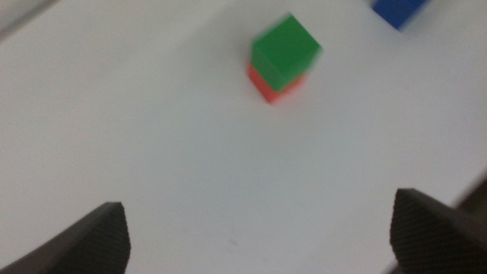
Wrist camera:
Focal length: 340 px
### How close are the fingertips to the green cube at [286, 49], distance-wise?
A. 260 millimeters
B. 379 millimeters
A

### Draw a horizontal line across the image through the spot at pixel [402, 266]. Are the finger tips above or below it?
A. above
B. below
A

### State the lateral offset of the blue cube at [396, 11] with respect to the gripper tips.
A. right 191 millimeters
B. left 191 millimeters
A

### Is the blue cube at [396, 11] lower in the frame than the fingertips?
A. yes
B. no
B

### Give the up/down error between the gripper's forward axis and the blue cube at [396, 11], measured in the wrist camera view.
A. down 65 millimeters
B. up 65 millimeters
B

